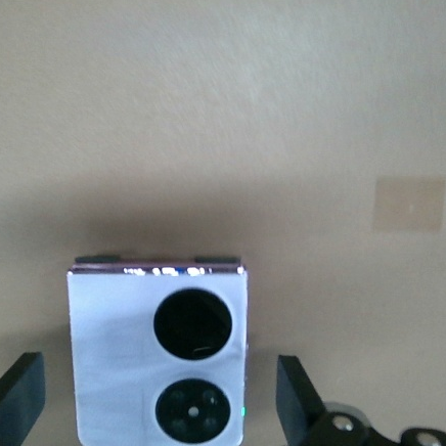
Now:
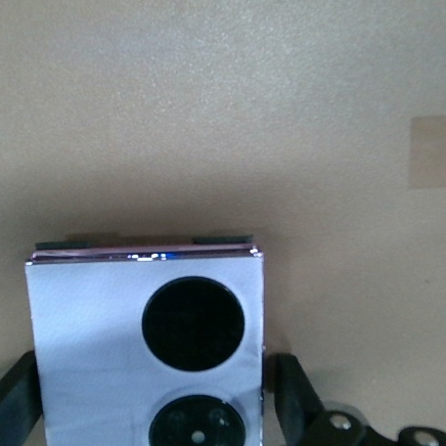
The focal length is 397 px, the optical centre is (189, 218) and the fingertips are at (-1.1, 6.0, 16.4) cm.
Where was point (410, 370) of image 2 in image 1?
[372, 359]
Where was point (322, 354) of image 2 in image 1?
[297, 339]
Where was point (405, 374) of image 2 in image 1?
[368, 361]
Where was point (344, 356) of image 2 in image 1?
[315, 343]
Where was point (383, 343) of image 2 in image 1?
[348, 337]
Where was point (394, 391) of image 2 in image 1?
[358, 372]
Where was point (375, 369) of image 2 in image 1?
[342, 355]
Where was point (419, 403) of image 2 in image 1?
[384, 379]
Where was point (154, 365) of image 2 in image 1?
[162, 354]
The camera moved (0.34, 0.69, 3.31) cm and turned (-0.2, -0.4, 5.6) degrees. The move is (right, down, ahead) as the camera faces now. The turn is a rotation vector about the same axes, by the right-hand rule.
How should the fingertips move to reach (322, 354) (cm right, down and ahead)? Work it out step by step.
Same point in image 1: (297, 339)
Lens distortion: too large to triangulate
Depth by eye ≈ 14.5 cm
Right of the camera = (x - centre x) × depth / focal length = (322 - 189) × 14.5 / 397 = 4.9 cm
Down from the camera = (y - centre y) × depth / focal length = (354 - 218) × 14.5 / 397 = 5.0 cm
From the fingertips = (right, down, depth) - fingertips = (4.9, 5.0, 14.5) - (-1.1, 6.0, 16.4) = (6.0, -1.0, -1.9) cm
Between the fingers? no
